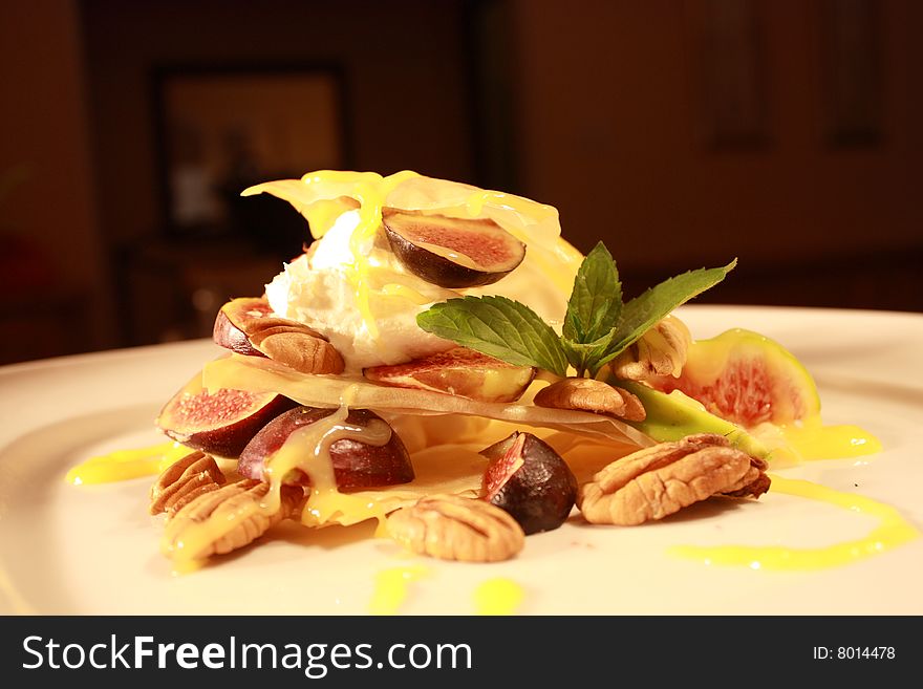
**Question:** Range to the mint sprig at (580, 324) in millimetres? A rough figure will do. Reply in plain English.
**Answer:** In camera coordinates, the mint sprig at (580, 324) has a depth of 348 millimetres.

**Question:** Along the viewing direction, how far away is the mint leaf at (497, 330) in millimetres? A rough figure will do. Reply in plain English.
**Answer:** The camera sees the mint leaf at (497, 330) at a depth of 338 millimetres.

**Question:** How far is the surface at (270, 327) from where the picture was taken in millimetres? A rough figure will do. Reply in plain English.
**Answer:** As far as I can tell, the surface at (270, 327) is 343 millimetres from the camera.

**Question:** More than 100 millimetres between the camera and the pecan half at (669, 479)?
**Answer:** Yep

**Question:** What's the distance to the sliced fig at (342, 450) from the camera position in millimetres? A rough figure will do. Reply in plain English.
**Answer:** The sliced fig at (342, 450) has a depth from the camera of 328 millimetres.

